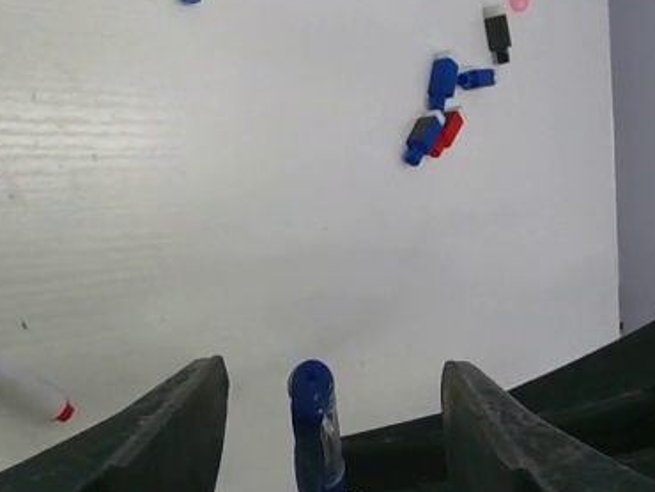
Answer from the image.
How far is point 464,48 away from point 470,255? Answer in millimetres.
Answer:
It comes to 139mm.
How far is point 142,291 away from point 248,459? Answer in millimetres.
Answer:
It comes to 98mm.
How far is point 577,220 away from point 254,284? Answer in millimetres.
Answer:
It comes to 389mm.
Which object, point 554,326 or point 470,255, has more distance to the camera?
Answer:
Point 554,326 is the more distant one.
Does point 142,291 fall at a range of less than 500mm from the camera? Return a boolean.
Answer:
true
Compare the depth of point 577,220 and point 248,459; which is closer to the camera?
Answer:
It's point 248,459.
